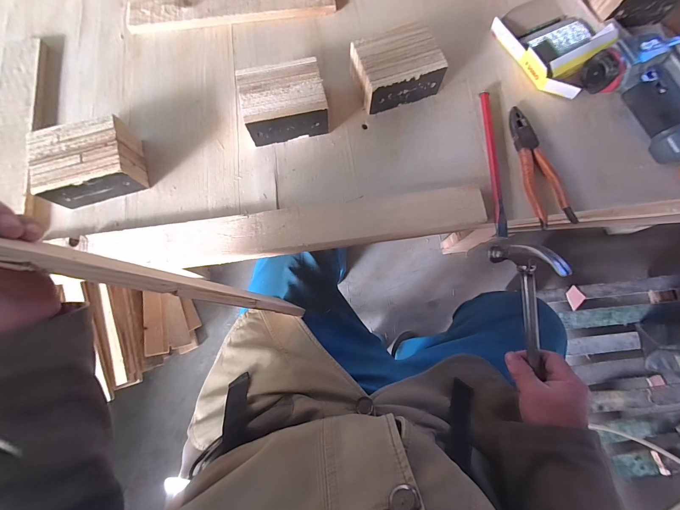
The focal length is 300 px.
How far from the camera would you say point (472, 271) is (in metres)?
1.156

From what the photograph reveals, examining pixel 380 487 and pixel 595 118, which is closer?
pixel 380 487

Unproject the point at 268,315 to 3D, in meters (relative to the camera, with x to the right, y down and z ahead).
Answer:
(-0.115, 0.098, 0.476)

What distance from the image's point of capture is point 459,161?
18.08 inches

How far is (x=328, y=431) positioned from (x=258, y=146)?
402 millimetres

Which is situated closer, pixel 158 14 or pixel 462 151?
pixel 462 151

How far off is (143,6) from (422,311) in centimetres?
102.7

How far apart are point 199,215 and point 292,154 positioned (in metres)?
0.169

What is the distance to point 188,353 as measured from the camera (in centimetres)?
101.1

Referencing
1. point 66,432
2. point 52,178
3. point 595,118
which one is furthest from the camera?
point 595,118

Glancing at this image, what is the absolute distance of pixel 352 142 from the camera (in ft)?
1.540

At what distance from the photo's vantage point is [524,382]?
1.270 ft

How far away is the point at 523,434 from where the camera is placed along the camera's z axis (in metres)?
0.357

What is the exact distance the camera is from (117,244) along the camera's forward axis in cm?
41.5

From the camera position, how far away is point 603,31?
46.1cm

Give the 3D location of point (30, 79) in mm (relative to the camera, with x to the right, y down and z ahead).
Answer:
(-513, -290, 492)

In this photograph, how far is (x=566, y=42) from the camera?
483 mm

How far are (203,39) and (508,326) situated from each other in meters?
0.753

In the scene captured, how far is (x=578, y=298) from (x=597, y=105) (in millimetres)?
639

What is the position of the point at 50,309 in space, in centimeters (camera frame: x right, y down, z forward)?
(-23.5, 4.4, 24.1)

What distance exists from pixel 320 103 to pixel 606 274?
121.0 centimetres

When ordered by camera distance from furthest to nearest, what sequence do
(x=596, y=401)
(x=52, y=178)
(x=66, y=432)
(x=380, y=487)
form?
(x=596, y=401), (x=52, y=178), (x=66, y=432), (x=380, y=487)

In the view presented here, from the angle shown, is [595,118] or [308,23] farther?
[308,23]
